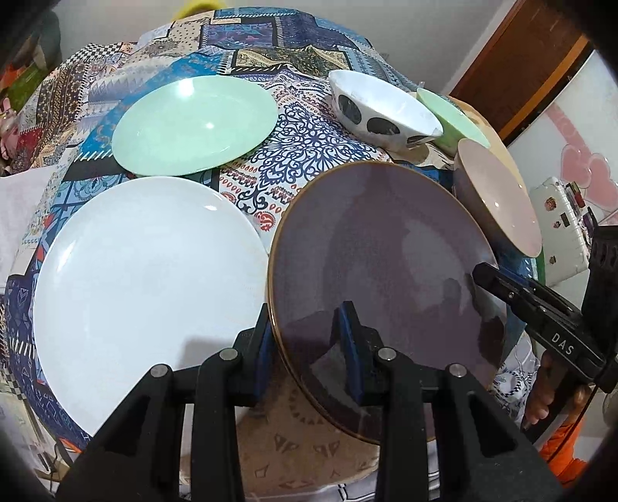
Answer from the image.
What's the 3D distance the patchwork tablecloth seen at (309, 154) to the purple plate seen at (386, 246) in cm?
10 cm.
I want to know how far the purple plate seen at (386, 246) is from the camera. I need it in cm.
16 cm.
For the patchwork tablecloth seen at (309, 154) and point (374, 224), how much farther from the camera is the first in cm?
3 cm.
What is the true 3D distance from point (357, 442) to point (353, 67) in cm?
57 cm.
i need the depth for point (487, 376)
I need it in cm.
12 cm.
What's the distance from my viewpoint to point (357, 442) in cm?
11 cm.
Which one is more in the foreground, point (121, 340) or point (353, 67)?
Point (121, 340).
